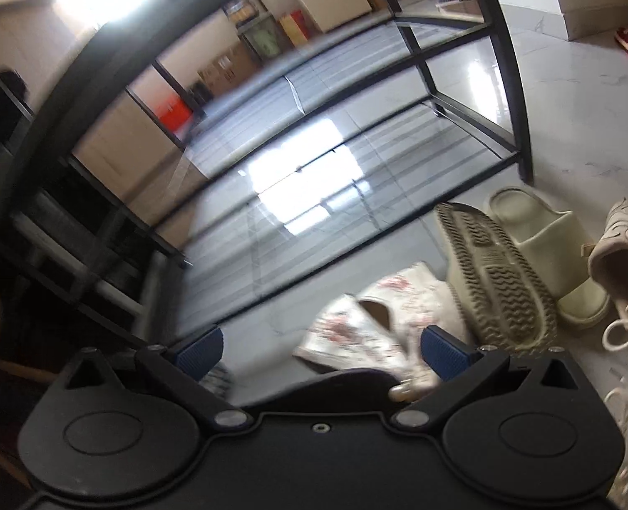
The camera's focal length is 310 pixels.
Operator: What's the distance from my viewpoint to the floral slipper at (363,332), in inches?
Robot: The camera is 12.7 inches from the floral slipper at (363,332).
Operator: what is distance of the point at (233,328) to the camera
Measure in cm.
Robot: It's 53.7 centimetres away.
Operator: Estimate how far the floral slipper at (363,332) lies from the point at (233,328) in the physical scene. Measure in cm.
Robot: They're about 29.6 centimetres apart.
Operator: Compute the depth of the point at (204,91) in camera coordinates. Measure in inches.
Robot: That's 96.2 inches.
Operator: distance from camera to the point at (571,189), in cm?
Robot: Estimated at 32.6 centimetres.
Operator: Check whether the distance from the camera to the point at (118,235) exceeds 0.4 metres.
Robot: yes
